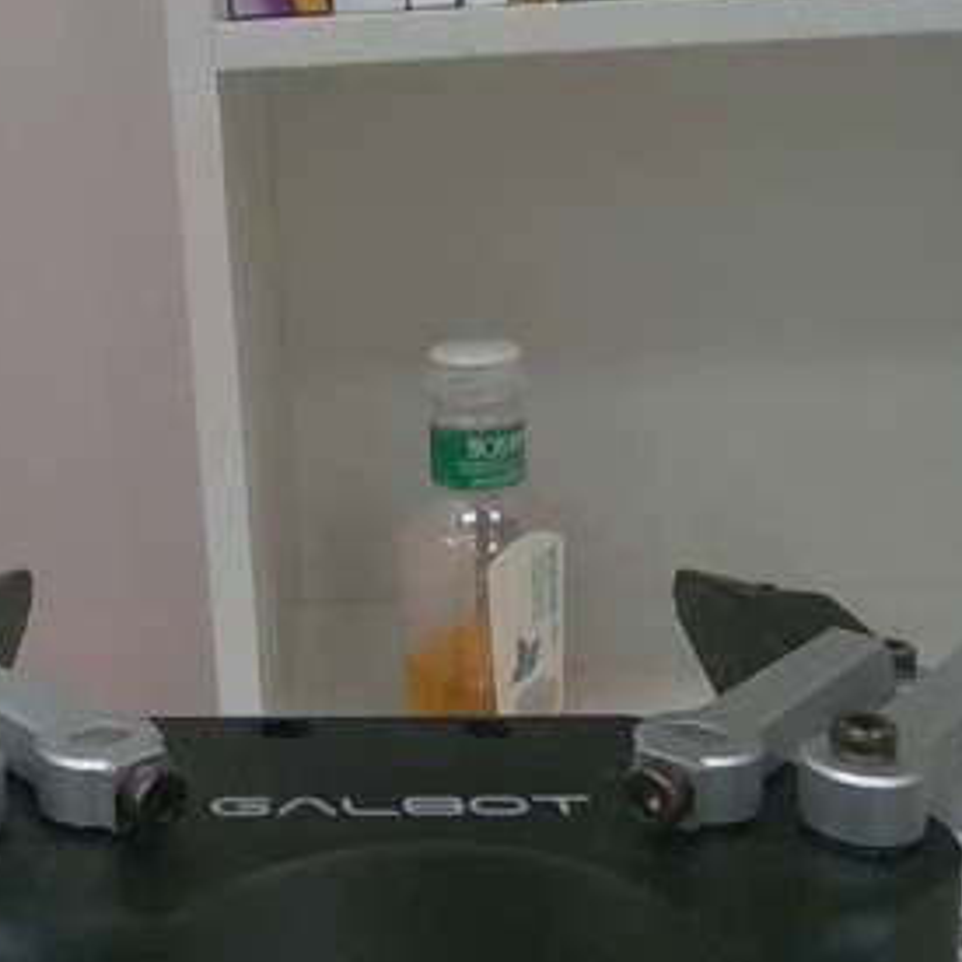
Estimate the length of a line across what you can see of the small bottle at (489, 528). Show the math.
True span: about 5.9 cm
Edge pixels: (407, 528), (547, 528)
Span in pixels = 547 - 407 = 140 px
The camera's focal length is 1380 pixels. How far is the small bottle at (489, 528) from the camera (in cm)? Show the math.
Distance from the camera = focal length * true span / span in pixels = 1380 * 5.9 / 140 = 58.2 cm
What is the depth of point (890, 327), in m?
0.77
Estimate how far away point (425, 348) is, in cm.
78.6
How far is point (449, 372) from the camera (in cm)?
56.9
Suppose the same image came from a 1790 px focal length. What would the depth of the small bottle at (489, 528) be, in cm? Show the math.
Distance from the camera = focal length * true span / span in pixels = 1790 * 5.9 / 140 = 75.4 cm
